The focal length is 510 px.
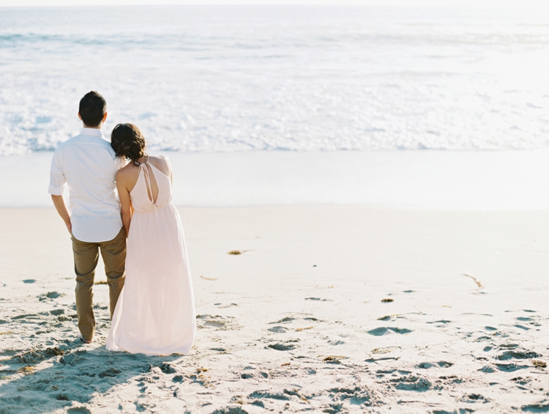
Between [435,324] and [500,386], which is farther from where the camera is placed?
[435,324]

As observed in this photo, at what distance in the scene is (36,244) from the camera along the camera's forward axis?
5.52 m

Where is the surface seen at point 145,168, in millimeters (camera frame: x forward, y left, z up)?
(3064, 775, 228)

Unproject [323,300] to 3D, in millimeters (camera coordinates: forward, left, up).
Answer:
(4195, -406, -763)

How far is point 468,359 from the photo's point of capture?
3.00 meters

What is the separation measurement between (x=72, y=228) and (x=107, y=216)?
26cm

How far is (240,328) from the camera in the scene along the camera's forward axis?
3693 mm

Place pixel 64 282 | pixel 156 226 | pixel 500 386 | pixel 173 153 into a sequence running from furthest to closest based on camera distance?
pixel 173 153
pixel 64 282
pixel 156 226
pixel 500 386

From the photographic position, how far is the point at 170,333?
328 centimetres

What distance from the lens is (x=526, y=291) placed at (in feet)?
13.9

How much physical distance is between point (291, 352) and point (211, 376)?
1.87ft

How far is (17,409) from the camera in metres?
2.48

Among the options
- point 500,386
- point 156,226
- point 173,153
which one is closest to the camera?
point 500,386

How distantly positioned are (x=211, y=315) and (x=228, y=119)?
915 centimetres

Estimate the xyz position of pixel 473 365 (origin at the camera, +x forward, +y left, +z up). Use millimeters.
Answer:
(2916, -1134, -902)

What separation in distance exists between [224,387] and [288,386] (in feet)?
1.12

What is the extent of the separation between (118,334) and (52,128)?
9796mm

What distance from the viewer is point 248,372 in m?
2.92

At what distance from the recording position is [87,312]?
3.32 meters

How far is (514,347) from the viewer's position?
3.10 m

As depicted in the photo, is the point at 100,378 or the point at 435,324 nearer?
the point at 100,378

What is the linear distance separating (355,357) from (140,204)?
1.61 metres

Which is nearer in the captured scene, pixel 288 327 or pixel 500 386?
pixel 500 386
